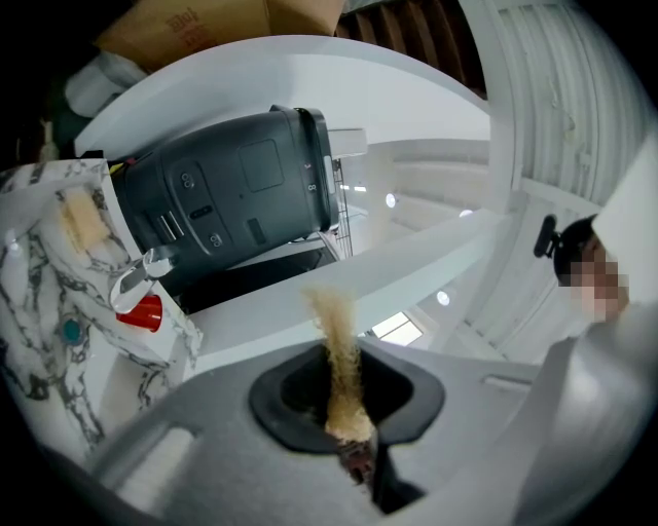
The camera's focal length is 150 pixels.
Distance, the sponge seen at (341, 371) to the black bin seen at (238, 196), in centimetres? Around 60.3 cm
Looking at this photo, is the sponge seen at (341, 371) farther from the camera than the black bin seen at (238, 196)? Nope
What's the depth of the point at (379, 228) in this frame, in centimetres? Around 645.9 cm
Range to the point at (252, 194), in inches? Around 19.5 in
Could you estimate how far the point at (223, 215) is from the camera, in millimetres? Around 484 mm
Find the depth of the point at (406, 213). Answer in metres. Around 5.797 m
